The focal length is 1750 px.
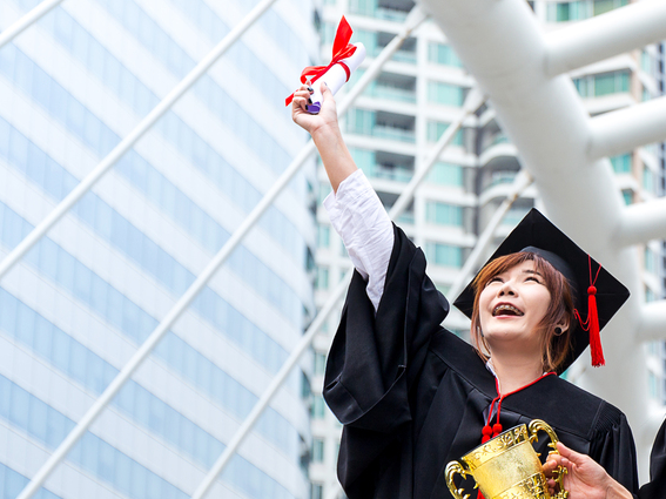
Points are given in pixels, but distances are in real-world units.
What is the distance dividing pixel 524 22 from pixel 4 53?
166 ft

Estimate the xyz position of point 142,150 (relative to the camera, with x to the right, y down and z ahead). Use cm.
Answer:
(-687, -358, 6476)

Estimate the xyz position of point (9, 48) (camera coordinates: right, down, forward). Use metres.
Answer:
(-10.56, -6.59, 59.08)

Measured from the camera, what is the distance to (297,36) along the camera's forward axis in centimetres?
7367

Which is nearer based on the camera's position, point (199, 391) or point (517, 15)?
point (517, 15)

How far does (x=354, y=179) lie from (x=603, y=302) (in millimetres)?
833

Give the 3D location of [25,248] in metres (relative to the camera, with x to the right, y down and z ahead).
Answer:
(-1.29, 0.00, 7.53)

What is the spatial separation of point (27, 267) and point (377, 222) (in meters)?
55.8

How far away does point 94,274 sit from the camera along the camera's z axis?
6168 cm

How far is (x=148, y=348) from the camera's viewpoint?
25.8 ft

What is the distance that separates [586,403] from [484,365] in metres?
0.28

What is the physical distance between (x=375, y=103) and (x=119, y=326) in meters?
12.5

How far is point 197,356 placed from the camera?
6444 centimetres

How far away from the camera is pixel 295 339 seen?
72.3 m

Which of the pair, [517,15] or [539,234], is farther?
[517,15]

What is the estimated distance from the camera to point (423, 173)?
8.93 meters

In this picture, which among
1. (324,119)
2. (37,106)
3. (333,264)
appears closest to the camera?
(324,119)

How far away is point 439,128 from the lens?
69.0 metres

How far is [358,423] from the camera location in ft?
13.5

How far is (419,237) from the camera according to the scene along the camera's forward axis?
195ft

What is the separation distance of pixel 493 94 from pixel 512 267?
15.6 ft

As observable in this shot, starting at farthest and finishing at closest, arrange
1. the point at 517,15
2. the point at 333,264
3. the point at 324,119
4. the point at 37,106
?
the point at 333,264 > the point at 37,106 > the point at 517,15 > the point at 324,119

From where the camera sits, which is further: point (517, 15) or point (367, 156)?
point (367, 156)
